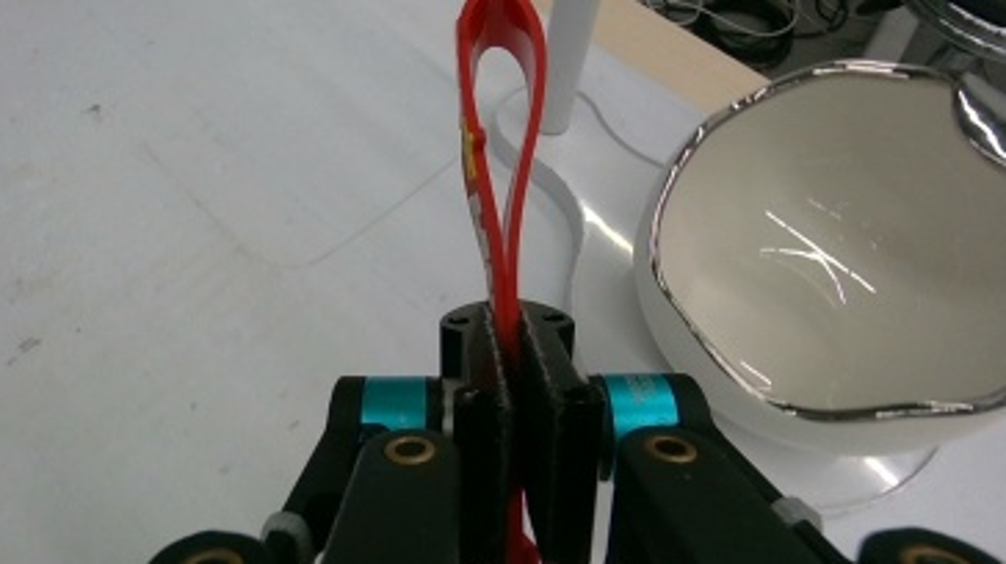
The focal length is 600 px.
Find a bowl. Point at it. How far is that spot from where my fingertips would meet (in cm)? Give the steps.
Where the fingertips would meet: at (486, 366), depth ≈ 11.2 cm
Bowl: at (833, 230), depth ≈ 24.7 cm
Ahead = object depth - fingertip depth = 24.7 - 11.2 = 13.5 cm
Right of the fingertips ≈ 15.5 cm
Down from the fingertips ≈ -4.8 cm
Total distance = √(ahead² + right² + down²) = √(13.5² + 15.5² + (-4.8)²) = 21.1 cm
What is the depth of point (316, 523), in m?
0.074
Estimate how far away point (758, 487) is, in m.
0.073
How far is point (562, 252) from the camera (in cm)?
29.2
